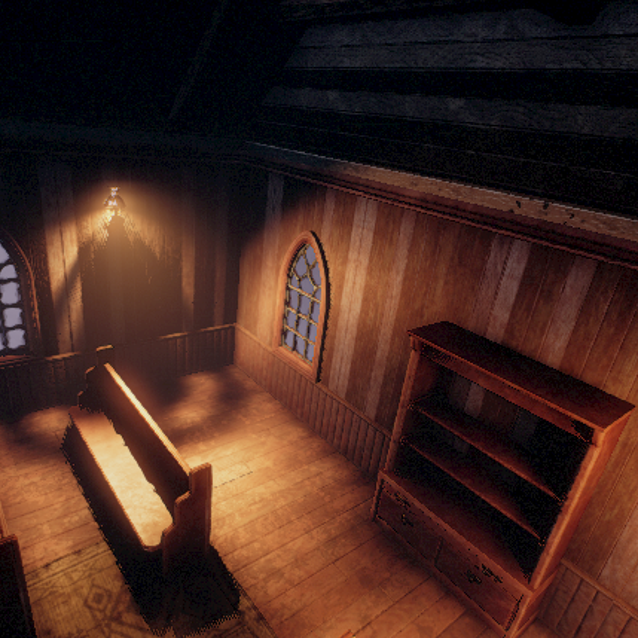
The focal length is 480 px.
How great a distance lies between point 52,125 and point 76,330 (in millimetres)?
2887

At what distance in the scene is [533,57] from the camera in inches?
172

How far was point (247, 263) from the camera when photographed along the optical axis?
8475 millimetres

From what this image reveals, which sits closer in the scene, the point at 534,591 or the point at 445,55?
the point at 534,591

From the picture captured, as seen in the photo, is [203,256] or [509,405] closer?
[509,405]

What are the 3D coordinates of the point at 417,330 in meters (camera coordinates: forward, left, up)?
(5.01, -1.02, -0.13)

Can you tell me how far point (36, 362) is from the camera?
690cm

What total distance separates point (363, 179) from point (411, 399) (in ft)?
8.95

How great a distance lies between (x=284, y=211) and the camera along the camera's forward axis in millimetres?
7411

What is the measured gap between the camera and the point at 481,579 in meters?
4.82

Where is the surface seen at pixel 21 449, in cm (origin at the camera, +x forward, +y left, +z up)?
(637, 409, -180)

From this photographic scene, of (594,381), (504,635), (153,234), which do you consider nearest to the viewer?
(594,381)

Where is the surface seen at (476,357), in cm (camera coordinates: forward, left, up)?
(457, -150, -38)

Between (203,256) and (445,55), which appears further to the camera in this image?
(203,256)

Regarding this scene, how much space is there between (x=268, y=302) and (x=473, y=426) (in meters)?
4.21

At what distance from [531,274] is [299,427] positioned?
445cm

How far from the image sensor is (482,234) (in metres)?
4.93

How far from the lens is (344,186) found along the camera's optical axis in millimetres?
6239

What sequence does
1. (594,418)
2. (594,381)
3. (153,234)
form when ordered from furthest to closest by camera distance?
(153,234), (594,381), (594,418)

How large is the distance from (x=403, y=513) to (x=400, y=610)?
102 centimetres

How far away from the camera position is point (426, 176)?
5.26m

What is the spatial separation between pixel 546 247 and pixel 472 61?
1.98m

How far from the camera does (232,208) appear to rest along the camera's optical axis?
8.18 m
